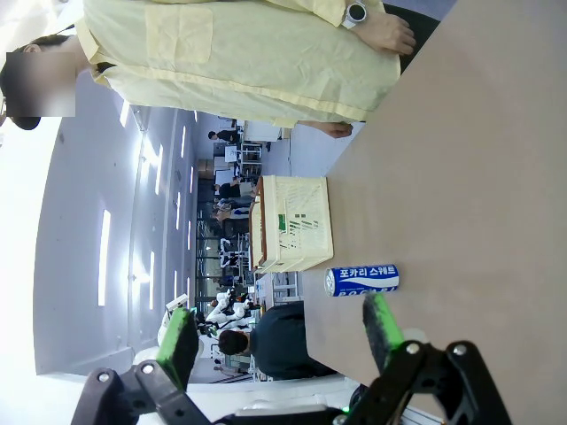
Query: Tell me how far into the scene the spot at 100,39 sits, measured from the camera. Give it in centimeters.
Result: Approximately 48.8 cm.
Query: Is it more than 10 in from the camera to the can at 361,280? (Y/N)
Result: Y.
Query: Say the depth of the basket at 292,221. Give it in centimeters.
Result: 82.4 cm.
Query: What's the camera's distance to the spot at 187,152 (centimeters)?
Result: I'd say 475.0 cm.
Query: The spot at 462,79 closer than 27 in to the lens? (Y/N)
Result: Y.
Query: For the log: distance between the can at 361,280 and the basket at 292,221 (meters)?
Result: It's about 0.344 m.
